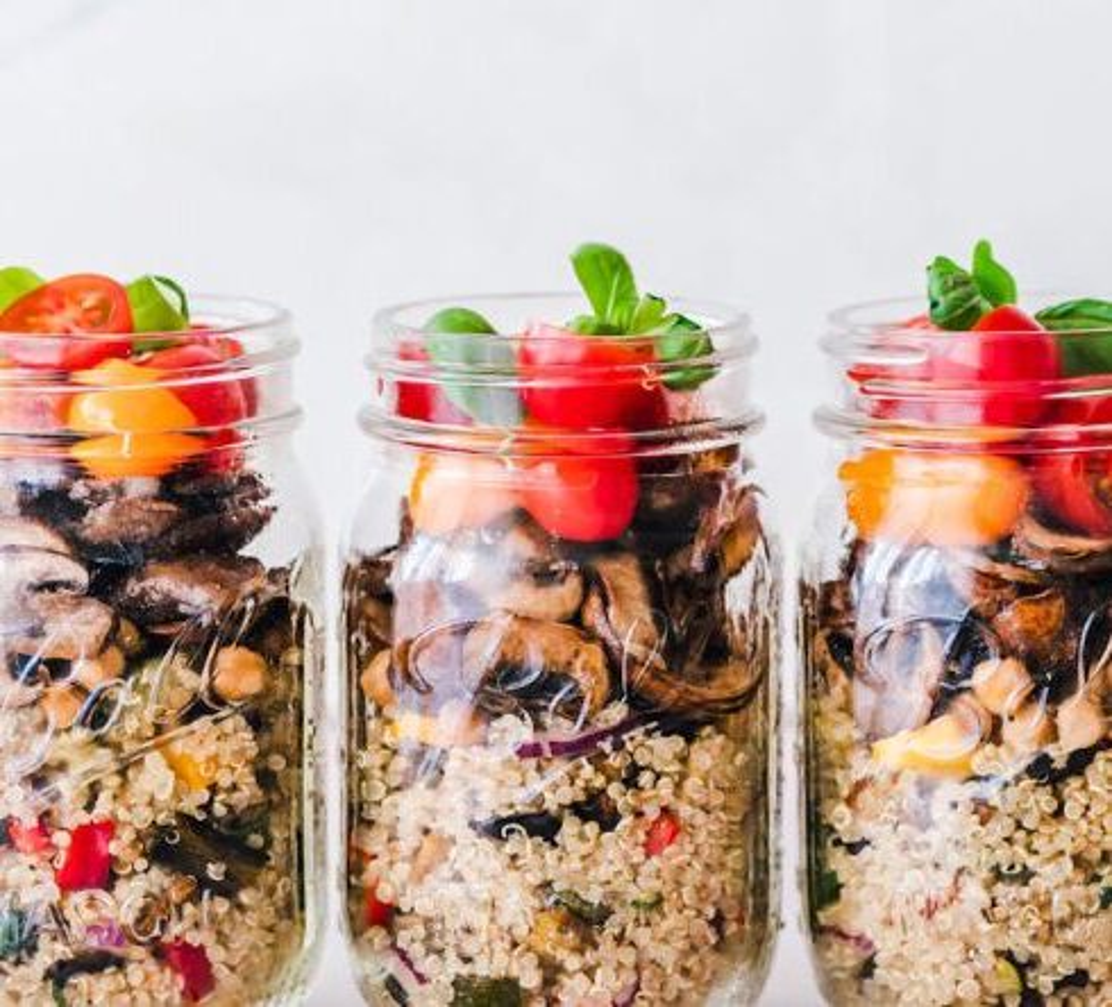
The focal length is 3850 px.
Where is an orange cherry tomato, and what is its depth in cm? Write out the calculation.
Location: (933, 497)
Edge pixels: (847, 493), (1026, 500)
Size in pixels = sqrt((1026 - 847)^2 + (500 - 493)^2) = 179 px
Actual size ≈ 3.2 cm
Distance = focal length * actual size / size in pixels = 3850 * 3.2 / 179 = 68.8 cm
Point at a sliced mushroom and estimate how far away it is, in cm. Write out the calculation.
Location: (647, 645)
Edge pixels: (593, 586), (725, 711)
Size in pixels = sqrt((725 - 593)^2 + (711 - 586)^2) = 182 px
Actual size ≈ 3.2 cm
Distance = focal length * actual size / size in pixels = 3850 * 3.2 / 182 = 67.7 cm
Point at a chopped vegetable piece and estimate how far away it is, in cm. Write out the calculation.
Location: (87, 858)
Edge pixels: (71, 890), (105, 822)
Size in pixels = sqrt((105 - 71)^2 + (890 - 822)^2) = 76 px
Actual size ≈ 1.4 cm
Distance = focal length * actual size / size in pixels = 3850 * 1.4 / 76 = 70.9 cm
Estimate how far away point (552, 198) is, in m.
0.928
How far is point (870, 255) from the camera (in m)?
0.928
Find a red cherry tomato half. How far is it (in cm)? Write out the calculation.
Location: (588, 382)
Edge pixels: (518, 359), (666, 404)
Size in pixels = sqrt((666 - 518)^2 + (404 - 359)^2) = 155 px
Actual size ≈ 2.8 cm
Distance = focal length * actual size / size in pixels = 3850 * 2.8 / 155 = 69.5 cm
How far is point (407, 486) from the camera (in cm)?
71.2
